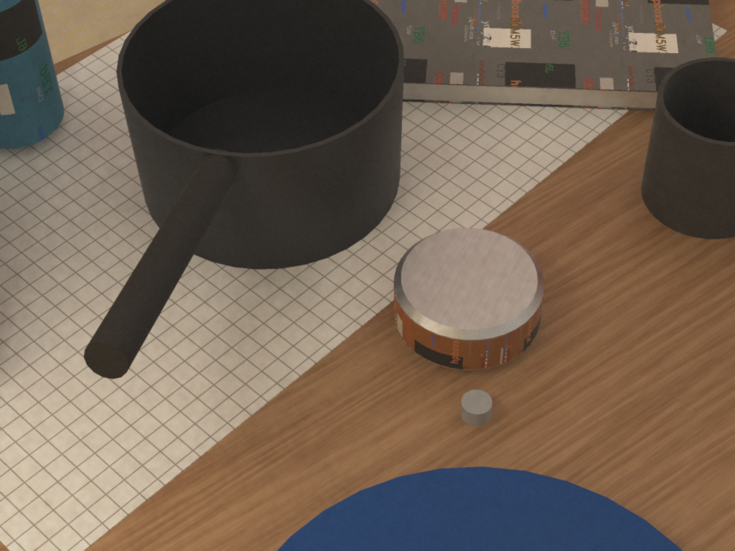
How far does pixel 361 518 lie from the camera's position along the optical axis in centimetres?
69.6

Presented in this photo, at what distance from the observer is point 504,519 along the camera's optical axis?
69.9 centimetres

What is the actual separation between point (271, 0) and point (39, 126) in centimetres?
17.2

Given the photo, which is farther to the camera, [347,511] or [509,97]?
[509,97]

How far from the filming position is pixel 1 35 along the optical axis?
2.743 ft

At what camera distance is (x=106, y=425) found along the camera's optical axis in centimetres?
75.7

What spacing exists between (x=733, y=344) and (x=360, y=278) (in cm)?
22.0

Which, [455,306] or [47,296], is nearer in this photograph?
[455,306]

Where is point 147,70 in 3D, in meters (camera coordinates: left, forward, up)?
(0.138, 0.863, 0.128)

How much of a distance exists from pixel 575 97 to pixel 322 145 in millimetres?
230

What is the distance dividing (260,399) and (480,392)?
0.12 m

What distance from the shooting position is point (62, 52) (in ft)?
7.85

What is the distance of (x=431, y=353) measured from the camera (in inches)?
30.36

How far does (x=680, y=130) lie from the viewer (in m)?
0.80

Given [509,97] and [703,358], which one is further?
[509,97]

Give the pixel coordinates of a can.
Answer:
(468,298)

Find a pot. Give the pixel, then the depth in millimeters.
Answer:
(253, 106), 926 millimeters

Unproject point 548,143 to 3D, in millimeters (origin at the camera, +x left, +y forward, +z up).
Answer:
(-118, 902, 86)

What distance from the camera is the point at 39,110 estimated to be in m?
0.89
